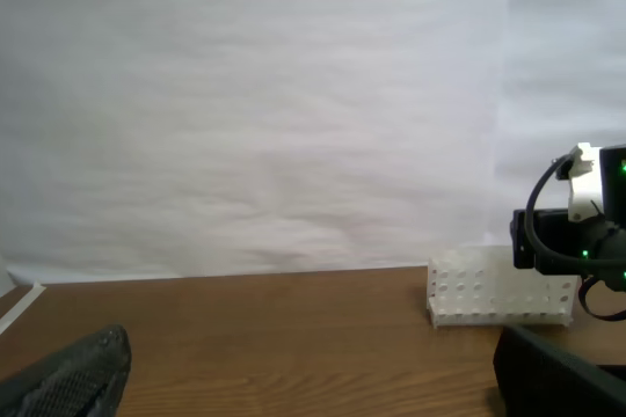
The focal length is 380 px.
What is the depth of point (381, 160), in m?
0.630
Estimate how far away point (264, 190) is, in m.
0.653
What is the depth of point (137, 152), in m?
0.640
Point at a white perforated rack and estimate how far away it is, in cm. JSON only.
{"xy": [481, 291], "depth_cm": 49.0}
